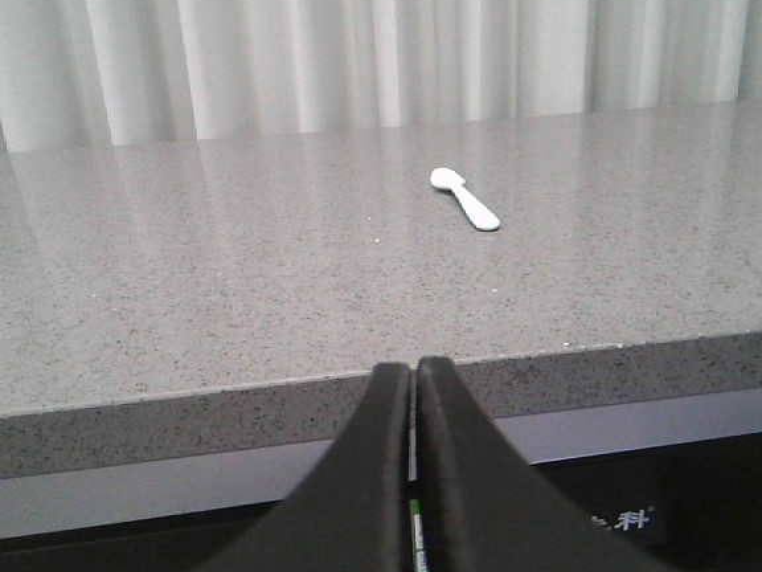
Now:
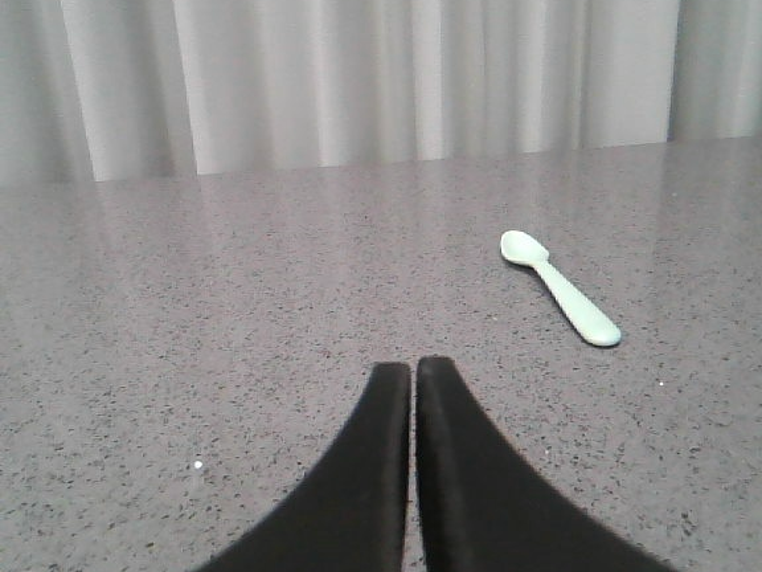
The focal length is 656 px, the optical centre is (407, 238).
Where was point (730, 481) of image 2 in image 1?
[541, 285]
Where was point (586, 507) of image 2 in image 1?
[451, 298]
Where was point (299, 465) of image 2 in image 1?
[280, 287]
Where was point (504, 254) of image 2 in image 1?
[432, 183]
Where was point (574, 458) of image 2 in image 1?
[451, 280]
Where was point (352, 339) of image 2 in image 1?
[317, 232]
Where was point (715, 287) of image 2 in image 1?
[576, 200]
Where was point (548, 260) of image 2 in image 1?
[463, 185]
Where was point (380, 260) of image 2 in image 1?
[341, 190]
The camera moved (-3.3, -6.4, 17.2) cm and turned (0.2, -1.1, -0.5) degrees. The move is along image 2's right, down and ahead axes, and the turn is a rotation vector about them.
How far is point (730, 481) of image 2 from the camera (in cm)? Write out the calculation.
In image 1: (541, 285)
Lens distortion: small
Without the rotation = (541, 285) rotated by (-0.2, 1.1, 0.5) degrees = (554, 289)
Parallax in y = 289 - 481 = -192 px
Pixels from centre = 289 - 238 = 51 px
Depth = (focal length * move down - pixels from centre * move ahead) / parallax = (656 * (-6.4) - 51 * 17.2) / (-192) = (-4198.4 - 877.2) / (-192) = -5075.6 / (-192) = 26.4 cm
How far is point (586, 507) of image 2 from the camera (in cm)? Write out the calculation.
In image 1: (451, 298)
Lens distortion: small
Without the rotation = (451, 298) rotated by (-0.2, 1.1, 0.5) degrees = (463, 301)
Parallax in y = 301 - 507 = -206 px
Pixels from centre = 301 - 238 = 63 px
Depth = (focal length * move down - pixels from centre * move ahead) / parallax = (656 * (-6.4) - 63 * 17.2) / (-206) = (-4198.4 - 1083.6) / (-206) = -5282 / (-206) = 25.6 cm
